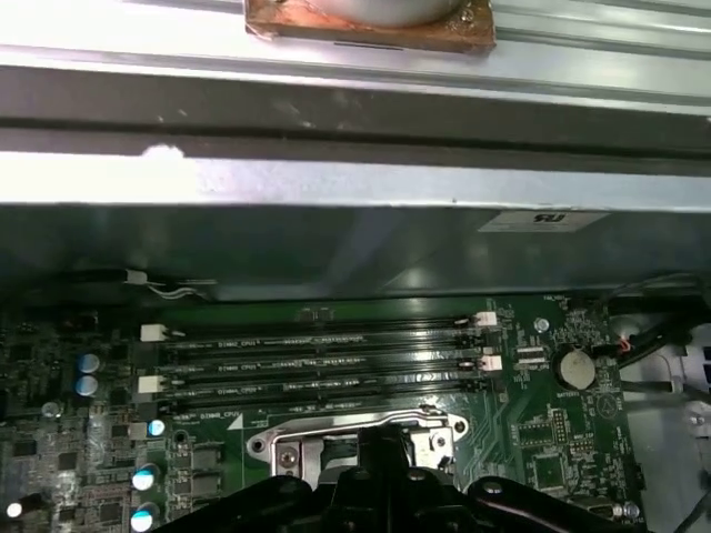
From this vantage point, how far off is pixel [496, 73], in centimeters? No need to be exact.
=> Around 29 centimeters
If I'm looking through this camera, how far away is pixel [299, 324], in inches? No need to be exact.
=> Around 8 inches
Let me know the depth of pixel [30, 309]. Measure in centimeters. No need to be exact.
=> Around 18 centimeters
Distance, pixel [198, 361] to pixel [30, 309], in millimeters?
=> Around 73 millimeters
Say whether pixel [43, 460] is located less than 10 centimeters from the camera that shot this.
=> Nope
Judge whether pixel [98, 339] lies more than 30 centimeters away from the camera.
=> Nope
